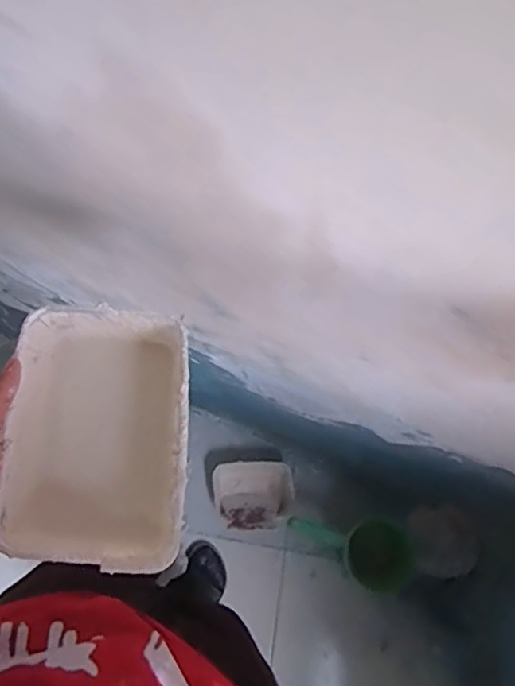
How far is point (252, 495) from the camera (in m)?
1.317
